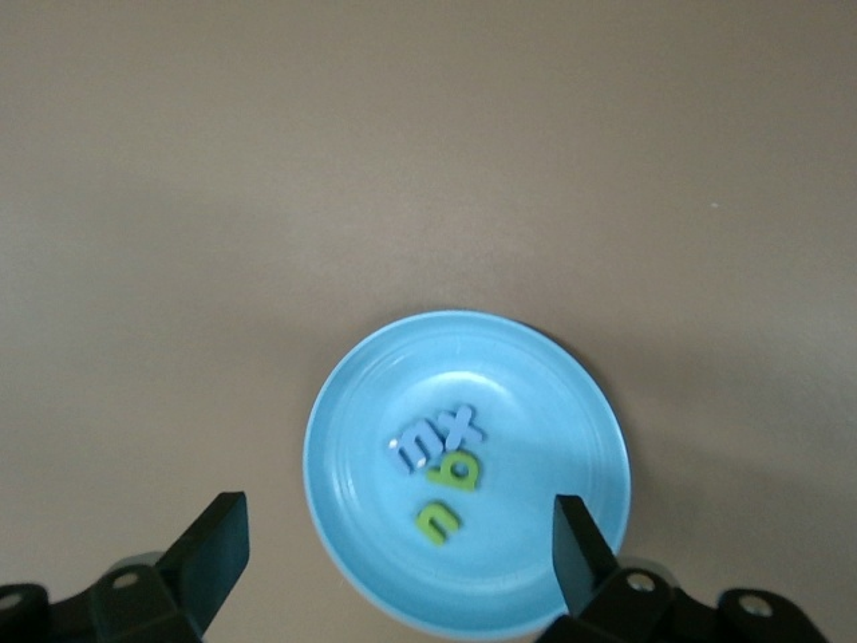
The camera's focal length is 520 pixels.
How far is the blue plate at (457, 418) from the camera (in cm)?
32.7
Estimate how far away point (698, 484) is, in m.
0.301
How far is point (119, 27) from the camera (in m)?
0.381
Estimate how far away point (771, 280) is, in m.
0.287
